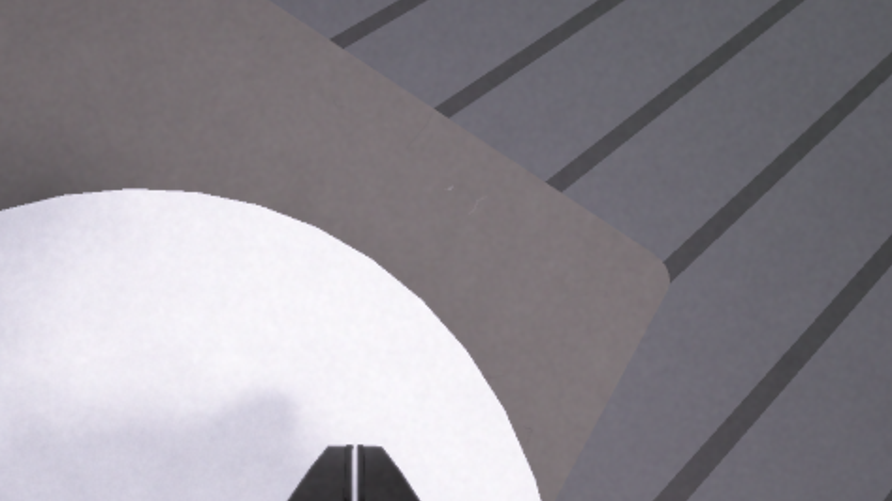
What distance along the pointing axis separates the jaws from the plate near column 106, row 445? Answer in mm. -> 56 mm
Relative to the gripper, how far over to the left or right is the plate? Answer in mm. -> 78 mm left
